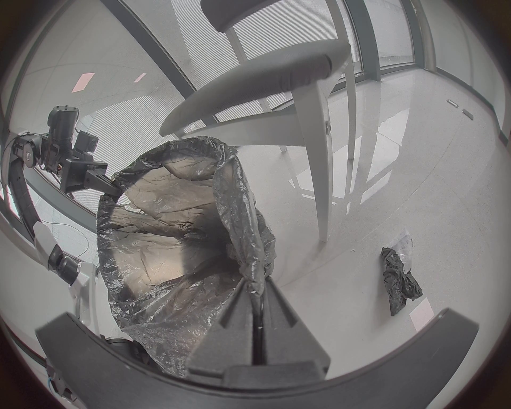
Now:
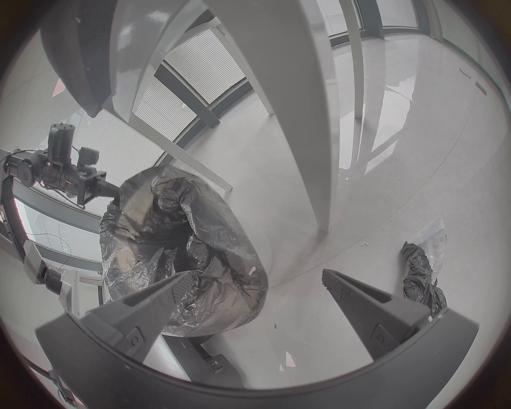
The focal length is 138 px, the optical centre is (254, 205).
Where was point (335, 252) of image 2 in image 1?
[332, 256]
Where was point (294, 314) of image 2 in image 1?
[302, 306]
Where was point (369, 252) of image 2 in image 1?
[356, 255]
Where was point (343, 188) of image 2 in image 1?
[337, 211]
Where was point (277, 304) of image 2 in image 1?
[288, 298]
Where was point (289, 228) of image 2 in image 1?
[297, 239]
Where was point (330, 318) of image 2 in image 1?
[331, 307]
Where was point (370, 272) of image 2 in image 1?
[358, 270]
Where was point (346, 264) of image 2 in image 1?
[340, 265]
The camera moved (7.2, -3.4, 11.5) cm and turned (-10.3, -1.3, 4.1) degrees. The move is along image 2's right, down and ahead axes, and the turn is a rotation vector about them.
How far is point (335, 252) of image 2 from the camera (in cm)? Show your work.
Same point in image 1: (332, 256)
Lens distortion: too large to triangulate
Estimated depth ≈ 26.4 cm
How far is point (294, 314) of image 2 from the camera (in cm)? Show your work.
Same point in image 1: (302, 306)
Lens distortion: too large to triangulate
Estimated depth ≈ 25.9 cm
